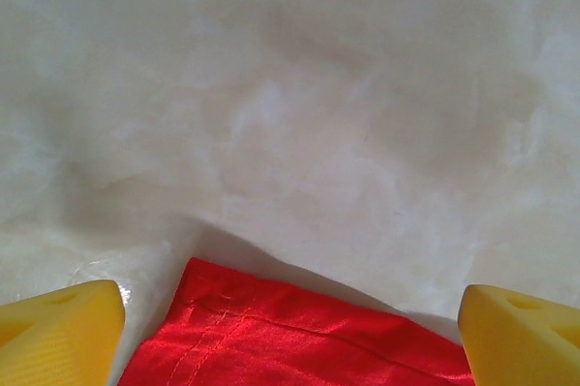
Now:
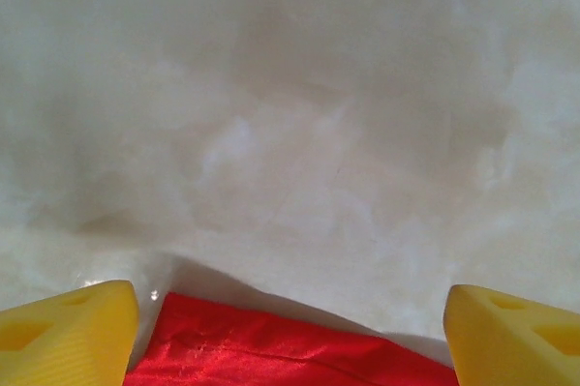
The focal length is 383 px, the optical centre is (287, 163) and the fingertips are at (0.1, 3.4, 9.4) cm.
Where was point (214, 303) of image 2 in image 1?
[237, 270]
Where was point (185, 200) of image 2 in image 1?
[212, 163]
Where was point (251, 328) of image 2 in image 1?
[273, 298]
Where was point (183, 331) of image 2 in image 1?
[206, 294]
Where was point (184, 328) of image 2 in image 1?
[207, 291]
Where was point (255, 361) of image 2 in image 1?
[275, 332]
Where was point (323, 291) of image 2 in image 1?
[346, 265]
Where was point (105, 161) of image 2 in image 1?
[134, 119]
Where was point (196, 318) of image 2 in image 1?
[219, 282]
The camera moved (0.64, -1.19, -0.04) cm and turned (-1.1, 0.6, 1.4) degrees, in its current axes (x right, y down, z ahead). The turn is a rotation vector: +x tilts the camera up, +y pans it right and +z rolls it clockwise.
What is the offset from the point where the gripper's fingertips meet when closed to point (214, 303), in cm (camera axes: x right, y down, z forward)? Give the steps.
In image 1: (237, 270)
Lens distortion: small
With the camera's turn undone = (237, 270) rotated by (1.1, -0.6, -1.4) degrees = (236, 263)
Shift in y = 263 - 303 = -40 px
Pixels from centre = 263 - 163 = 100 px
Depth = (focal length · move down - pixels from centre · move ahead) / shift = (383 · (-1.19) - 100 · (-0.04)) / (-40) = (-455.77 - (-4)) / (-40) = -451.77 / (-40) = 11.3 cm
Right of the camera = (x - centre x) · depth / focal length = (214 - 287) · 11.3 / 383 = -2.2 cm
Down from the camera = (y - centre y) · depth / focal length = (303 - 163) · 11.3 / 383 = 4.1 cm
Offset = (right, down, depth) - fingertips = (-2.2, 4.1, 11.3) - (0.1, 3.4, 9.4) = (-2.3, 0.7, 1.9) cm
Between the fingers? maybe
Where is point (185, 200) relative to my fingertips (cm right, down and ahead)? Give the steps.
In image 1: (212, 163)
Lens distortion: small
With the camera's turn undone = (212, 163) rotated by (1.1, -0.6, -1.4) degrees = (208, 158)
Shift in y = 158 - 200 = -42 px
Pixels from centre = 158 - 163 = -5 px
Depth = (focal length · move down - pixels from centre · move ahead) / shift = (383 · (-1.19) - (-5) · (-0.04)) / (-42) = (-455.77 - 0.2) / (-42) = -455.97 / (-42) = 10.9 cm
Right of the camera = (x - centre x) · depth / focal length = (185 - 287) · 10.9 / 383 = -2.9 cm
Down from the camera = (y - centre y) · depth / focal length = (200 - 163) · 10.9 / 383 = 1.1 cm
Offset = (right, down, depth) - fingertips = (-2.9, 1.1, 10.9) - (0.1, 3.4, 9.4) = (-3.0, -2.3, 1.5) cm
Between the fingers? no
